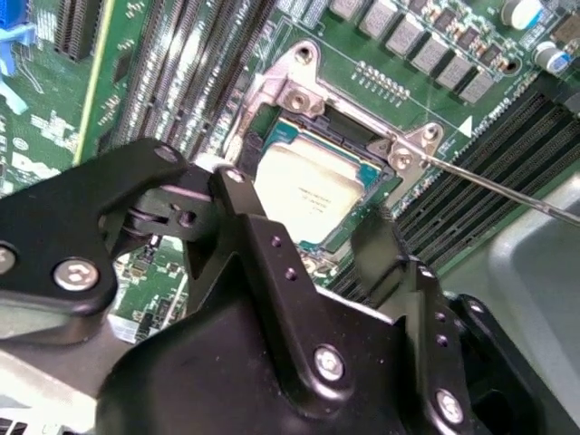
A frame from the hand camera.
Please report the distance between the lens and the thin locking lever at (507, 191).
105mm
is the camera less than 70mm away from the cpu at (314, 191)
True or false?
false
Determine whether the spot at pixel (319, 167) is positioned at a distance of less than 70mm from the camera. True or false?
false
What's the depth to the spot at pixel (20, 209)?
64mm
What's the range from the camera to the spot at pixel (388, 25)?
107mm
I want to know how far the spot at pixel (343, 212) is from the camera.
154mm
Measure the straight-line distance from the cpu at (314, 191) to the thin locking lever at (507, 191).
68mm
